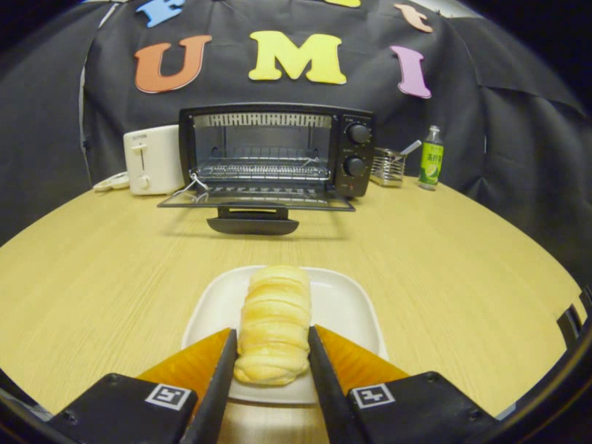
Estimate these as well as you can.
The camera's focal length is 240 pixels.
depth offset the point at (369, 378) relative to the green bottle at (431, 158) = -0.459 m
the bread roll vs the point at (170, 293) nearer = The bread roll
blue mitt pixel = No blue mitt visible
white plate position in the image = (344, 301)
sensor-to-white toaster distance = 0.354 m
